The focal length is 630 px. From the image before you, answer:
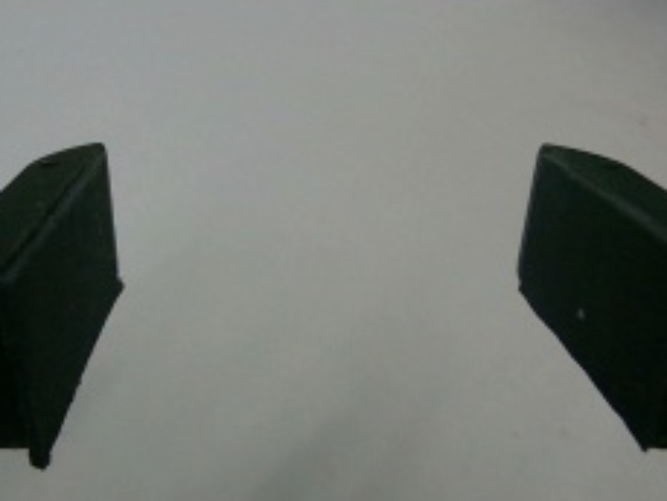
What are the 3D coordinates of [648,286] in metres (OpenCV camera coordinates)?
(0.039, 0.004, 0.084)

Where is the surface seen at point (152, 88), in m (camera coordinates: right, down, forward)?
(-0.070, -0.063, 0.237)

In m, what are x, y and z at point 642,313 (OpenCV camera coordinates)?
(0.039, 0.008, 0.085)

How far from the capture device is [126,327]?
0.163m

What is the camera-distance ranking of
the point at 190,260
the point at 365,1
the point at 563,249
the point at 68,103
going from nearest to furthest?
the point at 563,249 → the point at 190,260 → the point at 68,103 → the point at 365,1

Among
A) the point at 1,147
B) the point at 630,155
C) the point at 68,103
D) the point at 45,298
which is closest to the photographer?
the point at 45,298

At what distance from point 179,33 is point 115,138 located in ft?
0.254

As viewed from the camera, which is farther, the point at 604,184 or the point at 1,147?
the point at 1,147

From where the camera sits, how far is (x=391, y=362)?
6.57 inches

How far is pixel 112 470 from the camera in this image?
0.137m

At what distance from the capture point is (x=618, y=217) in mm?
88

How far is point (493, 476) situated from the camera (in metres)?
0.150

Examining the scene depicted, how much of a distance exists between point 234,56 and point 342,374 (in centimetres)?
15.5

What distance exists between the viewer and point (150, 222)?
0.189 meters

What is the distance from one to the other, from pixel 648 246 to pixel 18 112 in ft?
0.689

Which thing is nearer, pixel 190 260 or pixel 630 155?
pixel 190 260

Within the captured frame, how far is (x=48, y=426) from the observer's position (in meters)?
0.078

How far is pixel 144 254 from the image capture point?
180mm

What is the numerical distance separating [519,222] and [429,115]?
0.201ft

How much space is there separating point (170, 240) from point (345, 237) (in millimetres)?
53

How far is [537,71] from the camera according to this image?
28.1 centimetres

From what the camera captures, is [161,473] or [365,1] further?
[365,1]

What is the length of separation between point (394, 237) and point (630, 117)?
129 mm
